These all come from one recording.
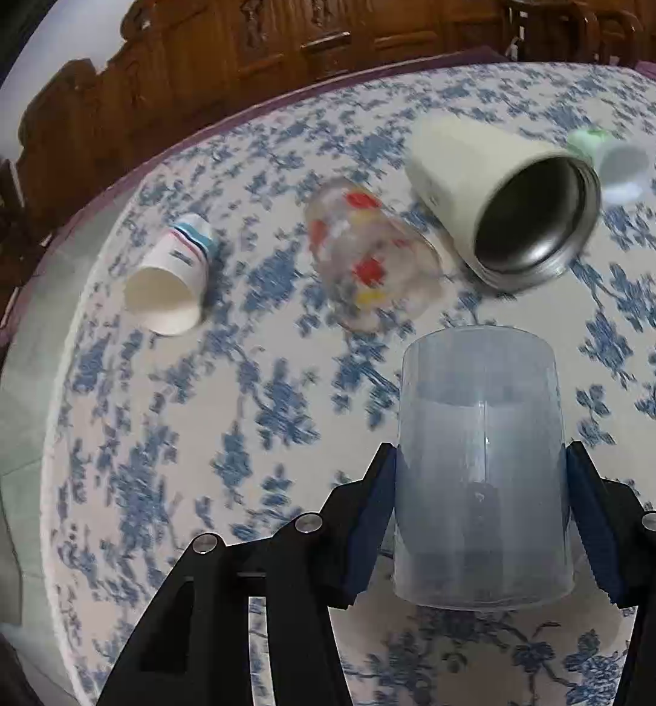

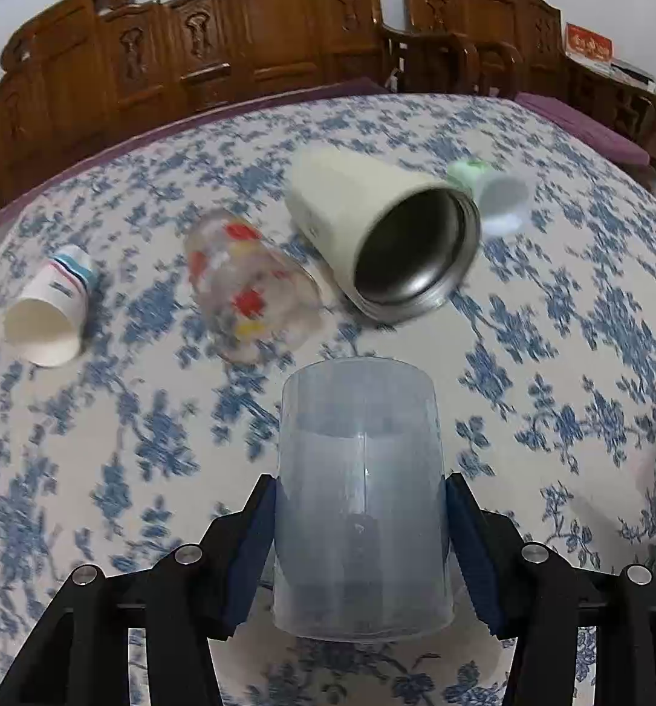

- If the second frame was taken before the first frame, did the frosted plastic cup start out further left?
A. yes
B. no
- A.
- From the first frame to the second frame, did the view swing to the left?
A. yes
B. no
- B.
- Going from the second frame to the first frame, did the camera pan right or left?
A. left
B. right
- A.
